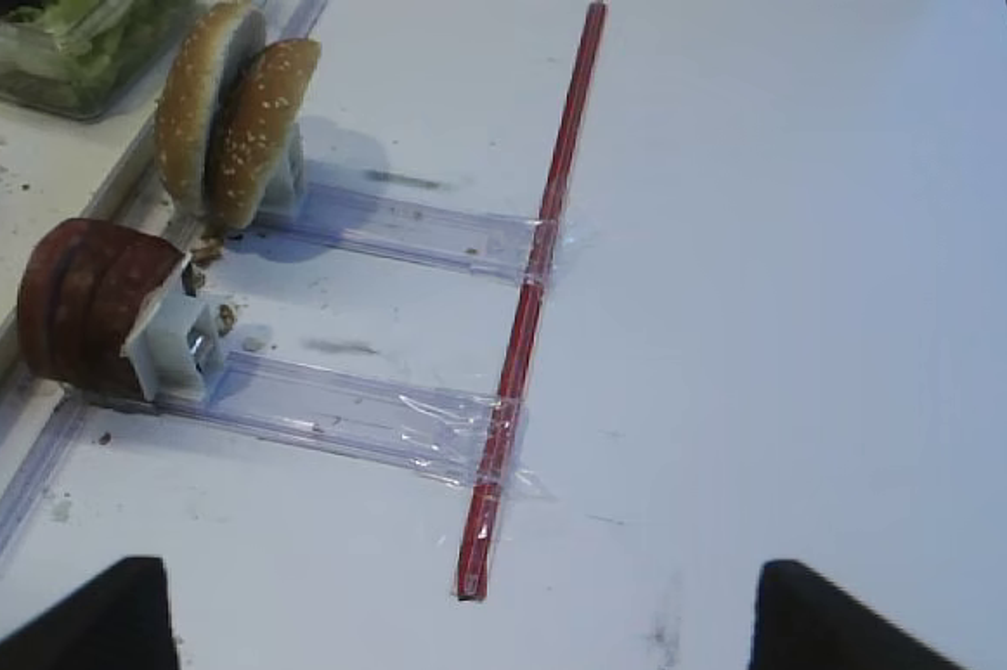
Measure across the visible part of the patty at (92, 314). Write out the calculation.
Real size ≈ 6.2 cm
Edge pixels: (69, 385), (122, 226)
Apparent size = √((122 - 69)² + (385 - 226)²) = 168 px
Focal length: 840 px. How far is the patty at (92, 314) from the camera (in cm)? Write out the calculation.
Distance from the camera = focal length · real size / apparent size = 840 · 6.2 / 168 = 31.0 cm
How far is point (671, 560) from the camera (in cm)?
31.1
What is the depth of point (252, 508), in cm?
31.4
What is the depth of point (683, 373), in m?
0.363
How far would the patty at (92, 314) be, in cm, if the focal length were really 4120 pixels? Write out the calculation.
Distance from the camera = focal length · real size / apparent size = 4120 · 6.2 / 168 = 152.0 cm
